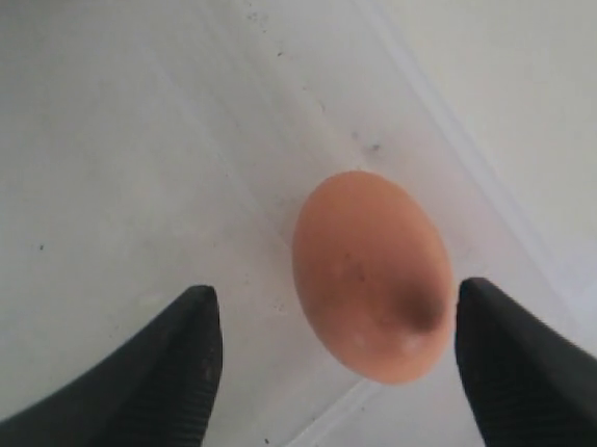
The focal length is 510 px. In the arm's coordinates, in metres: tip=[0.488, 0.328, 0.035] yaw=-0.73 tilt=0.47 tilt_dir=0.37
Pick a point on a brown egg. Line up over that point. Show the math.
Brown egg: pixel (372, 275)
Where the gripper would land: (330, 315)
Gap right in the image ≈ 0.010 m
Gap up in the image ≈ 0.010 m
Image right, in the arm's axes = (cos(yaw), sin(yaw)) = (cos(-0.73), sin(-0.73)) = (0.745, -0.667)
Image up, in the arm's axes = (-sin(yaw), cos(yaw)) = (0.667, 0.745)
Move = gap right · image right + gap up · image up = 0.010 · (0.745, -0.667) + 0.010 · (0.667, 0.745) = (0.014, 0.001) m
Target = tip + move = (0.488, 0.328) + (0.014, 0.001) = (0.502, 0.329) m
Length of the move = √(0.014² + 0.001²) = 0.014 m
Lined up to begin with (within 0.02 m)? 0.014 < 0.02, so yes
